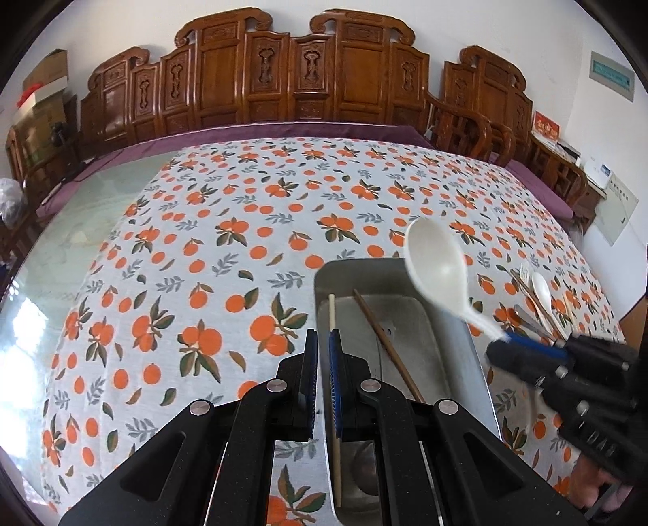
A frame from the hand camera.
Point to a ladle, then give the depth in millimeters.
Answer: <437, 267>, 149 millimetres
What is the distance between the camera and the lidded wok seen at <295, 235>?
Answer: Lidded wok not found
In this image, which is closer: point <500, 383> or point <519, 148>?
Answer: Point <500, 383>
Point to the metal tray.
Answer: <474, 356>
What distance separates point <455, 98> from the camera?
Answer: Approximately 963 millimetres
